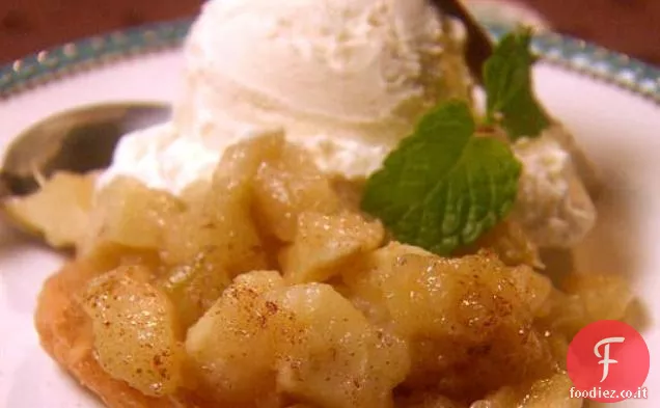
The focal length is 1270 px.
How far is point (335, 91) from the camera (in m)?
0.319
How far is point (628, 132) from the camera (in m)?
0.369
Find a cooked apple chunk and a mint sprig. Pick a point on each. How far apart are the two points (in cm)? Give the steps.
Cooked apple chunk: at (135, 330), depth: about 26.9 cm
Mint sprig: at (443, 183), depth: about 30.7 cm
Difference across the image: about 7.6 cm
Depth difference = 30.7 - 26.9 = 3.8 cm
Total distance = sqrt(difference across the image^2 + depth difference^2) = sqrt(7.6^2 + 3.8^2) = 8.5 cm
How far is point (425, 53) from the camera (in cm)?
32.5
